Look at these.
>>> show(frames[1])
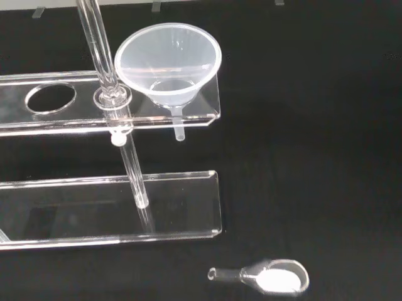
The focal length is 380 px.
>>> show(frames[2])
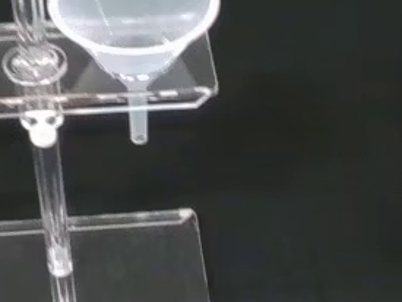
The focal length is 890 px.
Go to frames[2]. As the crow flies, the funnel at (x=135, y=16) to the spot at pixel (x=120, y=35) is 1.4 centimeters.
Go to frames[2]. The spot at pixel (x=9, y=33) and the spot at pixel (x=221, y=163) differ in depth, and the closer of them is the spot at pixel (x=9, y=33).
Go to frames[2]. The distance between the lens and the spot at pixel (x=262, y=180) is 68.8 centimeters.
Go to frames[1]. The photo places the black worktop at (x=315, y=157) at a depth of 53.8 centimeters.
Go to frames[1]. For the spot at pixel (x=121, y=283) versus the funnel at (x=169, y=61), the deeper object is the spot at pixel (x=121, y=283).
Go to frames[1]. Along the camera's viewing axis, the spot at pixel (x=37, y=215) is 49.0 centimeters out.
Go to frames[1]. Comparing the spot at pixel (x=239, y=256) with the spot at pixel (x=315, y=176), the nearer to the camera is the spot at pixel (x=239, y=256).
